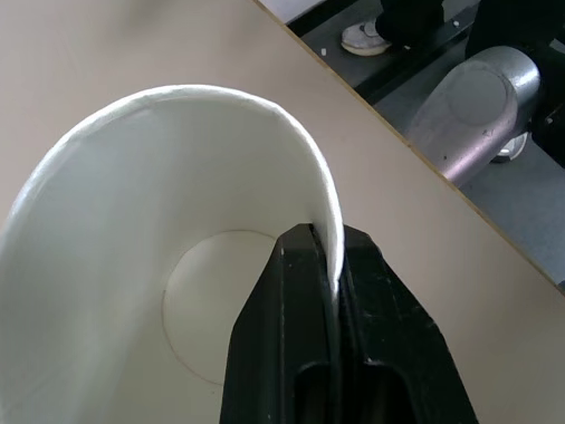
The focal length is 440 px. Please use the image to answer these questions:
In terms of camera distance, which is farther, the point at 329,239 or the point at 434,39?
the point at 434,39

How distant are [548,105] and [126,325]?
13.81 inches

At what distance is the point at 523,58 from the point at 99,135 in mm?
365

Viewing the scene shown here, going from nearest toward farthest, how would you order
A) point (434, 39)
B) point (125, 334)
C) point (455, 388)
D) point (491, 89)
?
point (455, 388) < point (125, 334) < point (491, 89) < point (434, 39)

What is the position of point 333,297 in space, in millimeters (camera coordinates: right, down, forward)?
(8, 13, 69)

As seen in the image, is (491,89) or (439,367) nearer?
(439,367)

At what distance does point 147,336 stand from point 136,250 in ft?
0.085

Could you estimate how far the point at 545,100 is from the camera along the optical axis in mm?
344

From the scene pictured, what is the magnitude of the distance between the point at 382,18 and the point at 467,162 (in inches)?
33.00

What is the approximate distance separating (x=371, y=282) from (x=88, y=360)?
7.2 cm

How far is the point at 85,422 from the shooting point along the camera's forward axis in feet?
0.301

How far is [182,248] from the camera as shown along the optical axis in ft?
0.447

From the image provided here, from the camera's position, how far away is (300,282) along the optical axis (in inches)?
2.68

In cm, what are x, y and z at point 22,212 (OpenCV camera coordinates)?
(-4.7, 0.0, 7.7)

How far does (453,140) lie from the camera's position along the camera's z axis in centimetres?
37.5

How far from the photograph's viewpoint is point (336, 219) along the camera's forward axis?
76mm

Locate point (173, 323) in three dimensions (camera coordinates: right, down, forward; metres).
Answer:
(-0.033, 0.034, 0.133)

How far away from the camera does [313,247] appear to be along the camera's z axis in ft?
0.248

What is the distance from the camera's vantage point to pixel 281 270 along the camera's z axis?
0.070 m

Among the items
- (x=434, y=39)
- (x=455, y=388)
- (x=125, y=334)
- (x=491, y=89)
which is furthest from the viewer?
(x=434, y=39)

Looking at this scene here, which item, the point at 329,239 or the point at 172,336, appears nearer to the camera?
the point at 329,239

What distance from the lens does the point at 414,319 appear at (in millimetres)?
64

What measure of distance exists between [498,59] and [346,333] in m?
0.356
